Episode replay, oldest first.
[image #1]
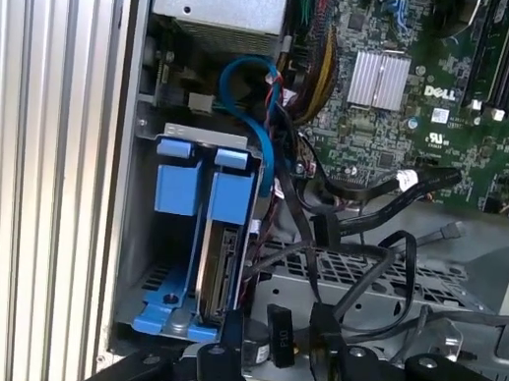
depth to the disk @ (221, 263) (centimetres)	22
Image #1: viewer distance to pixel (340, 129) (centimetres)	33
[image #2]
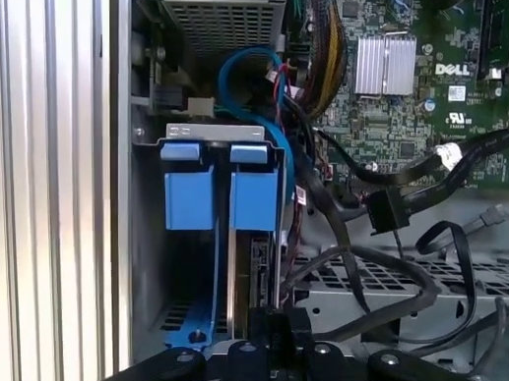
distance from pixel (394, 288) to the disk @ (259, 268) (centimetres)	11
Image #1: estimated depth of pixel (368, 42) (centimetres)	32
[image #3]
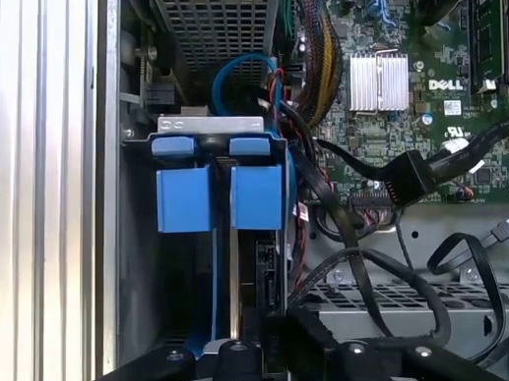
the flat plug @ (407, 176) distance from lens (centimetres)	11
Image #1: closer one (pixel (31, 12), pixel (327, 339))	pixel (327, 339)
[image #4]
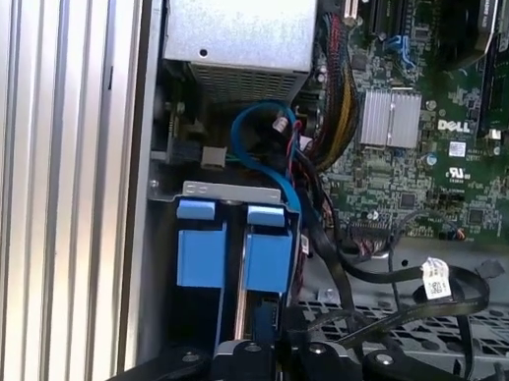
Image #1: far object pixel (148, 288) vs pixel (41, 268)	pixel (41, 268)
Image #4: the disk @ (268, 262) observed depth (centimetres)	18
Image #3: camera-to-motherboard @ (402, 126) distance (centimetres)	30
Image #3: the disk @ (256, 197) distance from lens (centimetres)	16
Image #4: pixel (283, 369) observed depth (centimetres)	13
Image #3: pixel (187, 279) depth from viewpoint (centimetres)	29
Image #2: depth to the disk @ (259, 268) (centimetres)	18
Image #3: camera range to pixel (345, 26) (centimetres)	30
